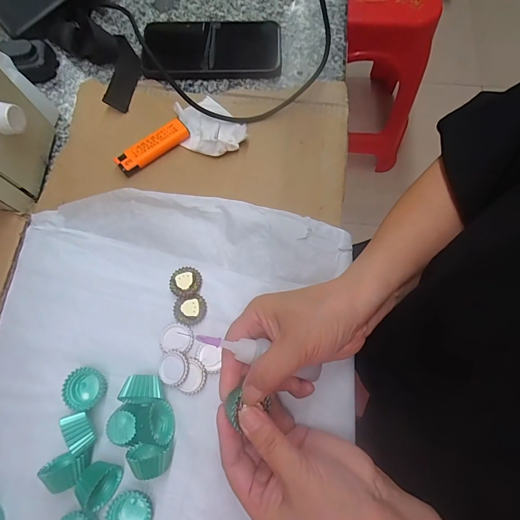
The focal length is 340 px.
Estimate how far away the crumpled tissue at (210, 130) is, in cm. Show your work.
Opposite edges: (174, 104), (246, 137)
Physical size ≈ 8.4 cm
Apparent size = √((246 - 174)² + (137 - 104)²) = 79 px
Depth = focal length × physical size / apparent size = 340 × 8.4 / 79 = 36.2 cm
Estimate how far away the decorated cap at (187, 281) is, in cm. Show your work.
Opposite edges: (169, 281), (202, 281)
Physical size ≈ 3.0 cm
Apparent size = 202 - 169 = 33 px
Depth = focal length × physical size / apparent size = 340 × 3.0 / 33 = 30.9 cm
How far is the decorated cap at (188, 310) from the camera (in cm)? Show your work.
Opposite edges: (173, 310), (206, 310)
Physical size ≈ 3.0 cm
Apparent size = 206 - 173 = 33 px
Depth = focal length × physical size / apparent size = 340 × 3.0 / 33 = 30.9 cm
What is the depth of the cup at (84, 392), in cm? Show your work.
Opposite edges: (61, 389), (106, 389)
Physical size ≈ 3.8 cm
Apparent size = 106 - 61 = 45 px
Depth = focal length × physical size / apparent size = 340 × 3.8 / 45 = 28.7 cm
